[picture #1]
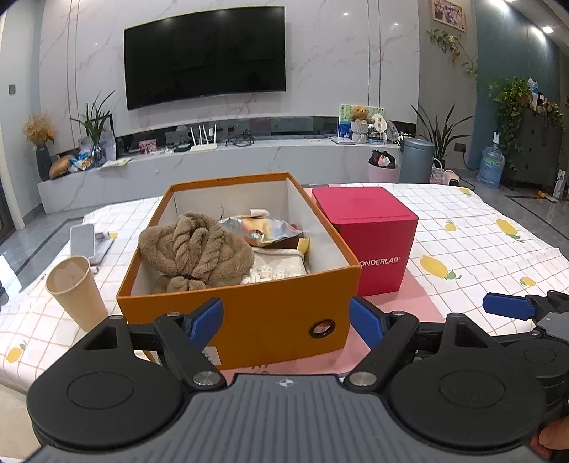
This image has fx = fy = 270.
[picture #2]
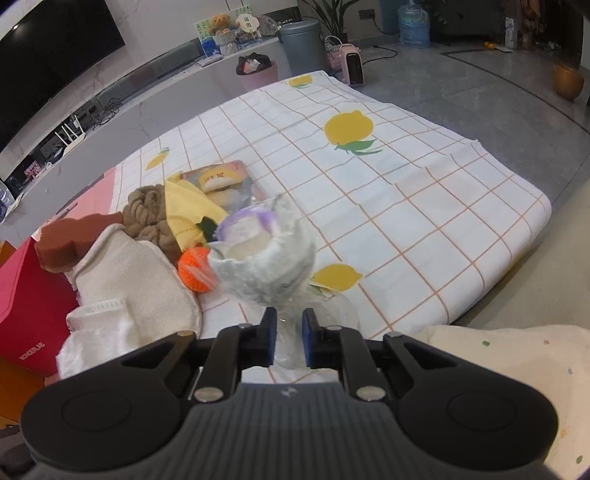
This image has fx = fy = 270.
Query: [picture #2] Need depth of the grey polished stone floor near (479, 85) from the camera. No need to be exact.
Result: 1.16 m
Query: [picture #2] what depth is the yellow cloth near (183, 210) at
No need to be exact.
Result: 0.27 m
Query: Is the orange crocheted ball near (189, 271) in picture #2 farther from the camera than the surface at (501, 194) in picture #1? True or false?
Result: false
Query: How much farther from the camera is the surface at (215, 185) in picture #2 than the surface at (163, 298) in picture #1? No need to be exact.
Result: 0.11 m
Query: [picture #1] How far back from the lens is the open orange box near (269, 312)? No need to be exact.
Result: 0.22 m
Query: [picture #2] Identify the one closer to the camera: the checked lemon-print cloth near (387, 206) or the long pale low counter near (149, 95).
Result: the checked lemon-print cloth
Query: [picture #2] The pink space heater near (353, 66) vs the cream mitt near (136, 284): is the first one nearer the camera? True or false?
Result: false
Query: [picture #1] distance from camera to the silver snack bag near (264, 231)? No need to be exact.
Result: 0.35 m
